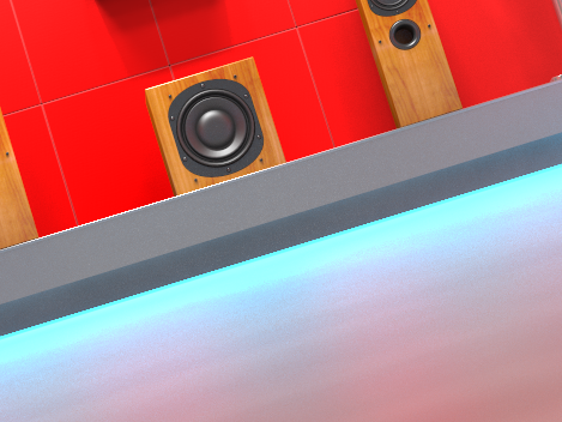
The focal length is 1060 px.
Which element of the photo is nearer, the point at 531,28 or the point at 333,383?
the point at 333,383

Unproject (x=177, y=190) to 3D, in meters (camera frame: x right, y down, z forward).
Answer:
(-0.32, -0.07, 3.32)

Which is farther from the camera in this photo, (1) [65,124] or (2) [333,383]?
(1) [65,124]

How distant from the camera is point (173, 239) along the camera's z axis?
10.3 ft

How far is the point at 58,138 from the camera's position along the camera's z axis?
3883 mm

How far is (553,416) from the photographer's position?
638 mm

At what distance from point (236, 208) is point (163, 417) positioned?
217cm

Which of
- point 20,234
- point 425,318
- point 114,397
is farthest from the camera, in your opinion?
point 20,234

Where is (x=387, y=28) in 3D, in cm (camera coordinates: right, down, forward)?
(35, -60, 350)

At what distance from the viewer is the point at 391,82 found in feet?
11.5

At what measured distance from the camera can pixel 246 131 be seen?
3.35 meters

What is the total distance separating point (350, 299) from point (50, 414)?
1.54 feet

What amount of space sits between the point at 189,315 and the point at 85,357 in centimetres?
27

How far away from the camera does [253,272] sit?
2.69 meters

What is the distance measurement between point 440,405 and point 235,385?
1.19 ft

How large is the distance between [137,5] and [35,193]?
0.80 meters

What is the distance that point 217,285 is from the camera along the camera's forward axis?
2604mm

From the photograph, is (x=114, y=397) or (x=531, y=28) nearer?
(x=114, y=397)

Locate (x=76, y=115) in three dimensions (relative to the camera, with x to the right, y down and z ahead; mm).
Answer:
(-761, -353, 3891)

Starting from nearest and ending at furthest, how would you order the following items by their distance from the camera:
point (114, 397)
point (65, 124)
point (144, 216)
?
point (114, 397) → point (144, 216) → point (65, 124)

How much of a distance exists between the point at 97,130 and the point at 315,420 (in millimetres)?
3207

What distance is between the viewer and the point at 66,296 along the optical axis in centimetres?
329

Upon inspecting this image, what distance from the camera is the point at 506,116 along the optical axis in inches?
128
